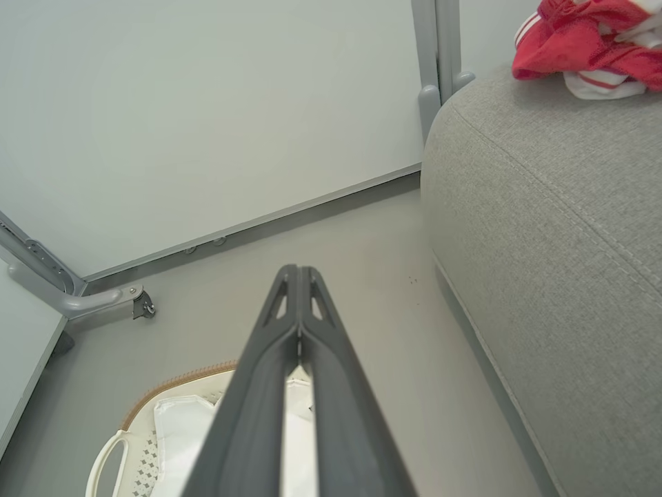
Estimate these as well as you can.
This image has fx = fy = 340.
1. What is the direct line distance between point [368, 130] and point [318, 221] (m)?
0.254
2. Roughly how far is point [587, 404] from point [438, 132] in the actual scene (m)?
0.309
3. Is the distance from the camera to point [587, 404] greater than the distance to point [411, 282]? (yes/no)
No.
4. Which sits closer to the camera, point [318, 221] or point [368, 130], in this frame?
point [368, 130]
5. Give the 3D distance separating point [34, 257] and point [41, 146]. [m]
0.302
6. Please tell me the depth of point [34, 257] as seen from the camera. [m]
0.740
